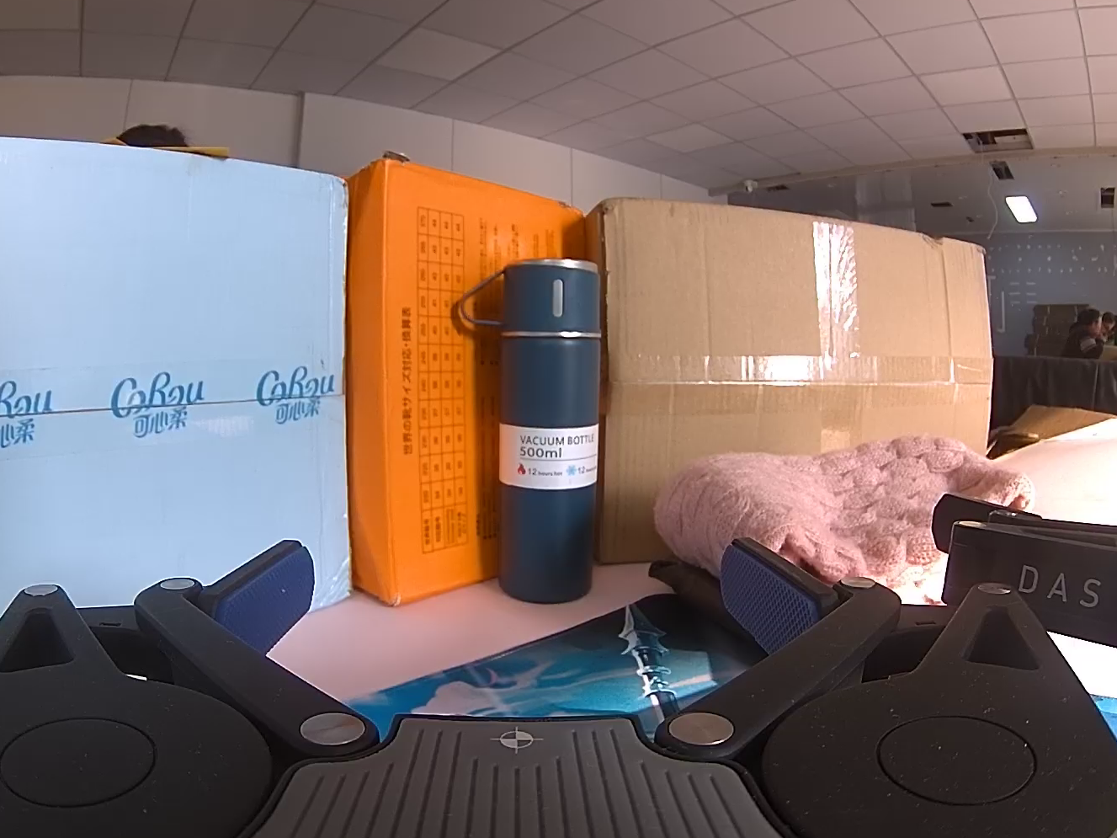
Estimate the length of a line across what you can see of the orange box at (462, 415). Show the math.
True size ≈ 27.8 cm
Opposite edges: (460, 586), (467, 177)
Size in the image = √((467 − 460)² + (586 − 177)²) = 409 px
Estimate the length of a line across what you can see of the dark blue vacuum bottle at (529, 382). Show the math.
True size ≈ 21.7 cm
Opposite edges: (529, 260), (529, 600)
Size in the image = 600 − 260 = 340 px
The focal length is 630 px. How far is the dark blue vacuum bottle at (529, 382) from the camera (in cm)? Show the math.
Distance = focal length × true size / size in the image = 630 × 21.7 / 340 = 40.2 cm
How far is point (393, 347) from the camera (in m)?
0.375
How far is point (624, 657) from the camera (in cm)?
30.9
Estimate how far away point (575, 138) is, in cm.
475.0
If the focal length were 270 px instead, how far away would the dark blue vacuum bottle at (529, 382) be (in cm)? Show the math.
Distance = focal length × true size / size in the image = 270 × 21.7 / 340 = 17.2 cm
